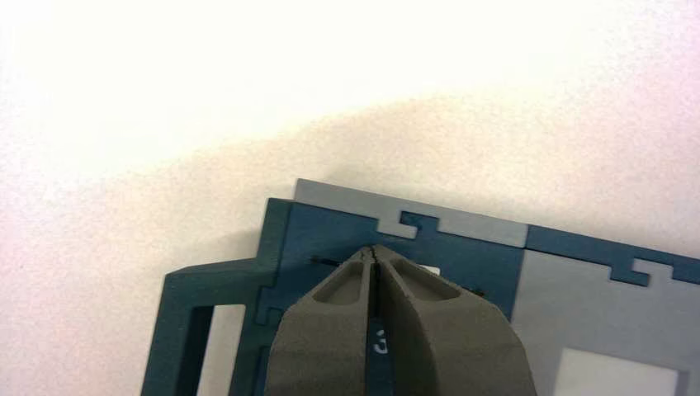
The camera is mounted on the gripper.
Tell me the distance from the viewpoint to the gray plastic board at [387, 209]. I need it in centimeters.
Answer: About 15.0 centimetres.
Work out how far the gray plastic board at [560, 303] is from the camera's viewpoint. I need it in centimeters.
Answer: About 14.8 centimetres.
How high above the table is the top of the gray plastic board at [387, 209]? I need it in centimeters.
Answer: About 8.7 centimetres.
